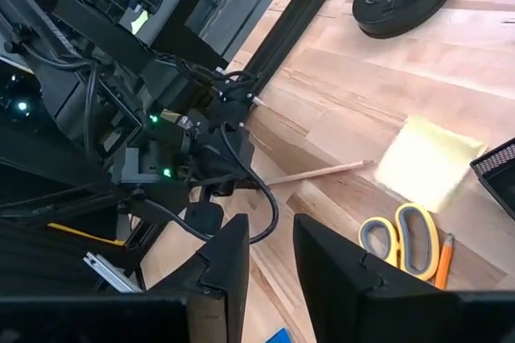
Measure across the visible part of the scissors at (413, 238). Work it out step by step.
Physical size ≈ 6.6 cm
Opposite edges: (372, 218), (438, 251)
Size in the image = √((438 − 372)² + (251 − 218)²) = 74 px
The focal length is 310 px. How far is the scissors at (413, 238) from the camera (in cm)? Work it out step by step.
Distance = focal length × physical size / size in the image = 310 × 6.6 / 74 = 27.6 cm
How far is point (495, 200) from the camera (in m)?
0.258
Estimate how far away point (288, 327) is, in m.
0.346
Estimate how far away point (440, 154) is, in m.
0.300
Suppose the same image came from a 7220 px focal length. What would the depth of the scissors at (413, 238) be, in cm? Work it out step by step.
Distance = focal length × physical size / size in the image = 7220 × 6.6 / 74 = 643.9 cm
